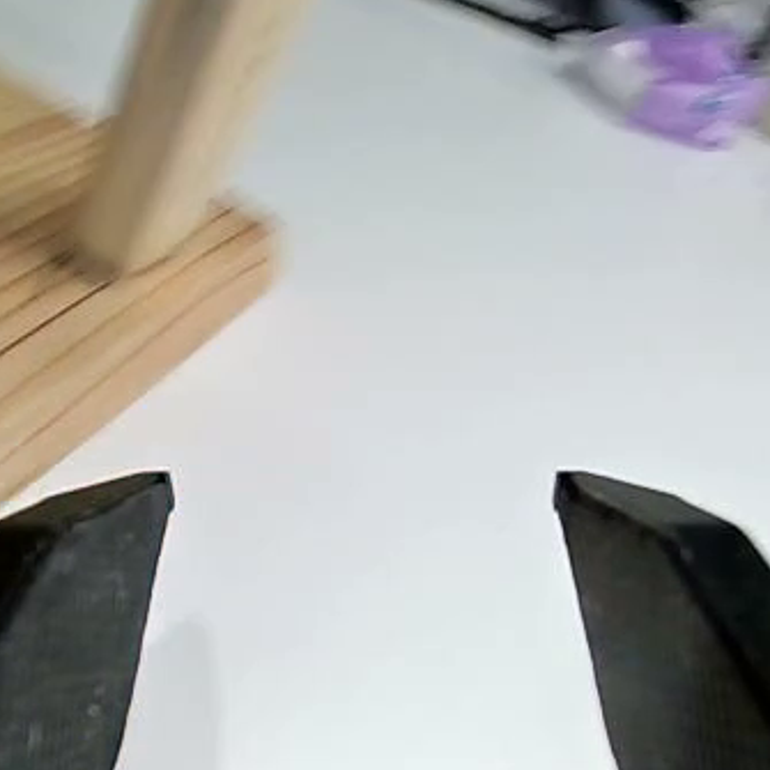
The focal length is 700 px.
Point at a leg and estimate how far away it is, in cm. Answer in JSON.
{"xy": [194, 51], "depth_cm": 14.6}
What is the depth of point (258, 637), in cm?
15.4
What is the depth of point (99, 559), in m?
0.08
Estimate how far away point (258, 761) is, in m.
0.14
